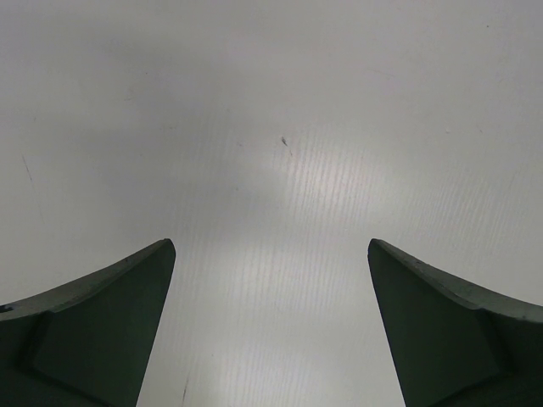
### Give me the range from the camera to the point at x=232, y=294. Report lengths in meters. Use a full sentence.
From the viewpoint of this photo, the point at x=232, y=294 is 0.274 m away.

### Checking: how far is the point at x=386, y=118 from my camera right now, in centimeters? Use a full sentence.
The depth of the point at x=386, y=118 is 26.0 cm.

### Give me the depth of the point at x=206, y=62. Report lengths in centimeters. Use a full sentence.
Seen from the camera, the point at x=206, y=62 lies at a depth of 23.6 cm.

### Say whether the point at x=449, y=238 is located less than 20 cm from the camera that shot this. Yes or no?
no

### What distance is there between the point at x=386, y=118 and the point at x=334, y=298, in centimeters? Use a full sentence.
The vector from the point at x=386, y=118 to the point at x=334, y=298 has a length of 15.5 cm.

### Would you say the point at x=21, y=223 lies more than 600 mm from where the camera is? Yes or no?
no

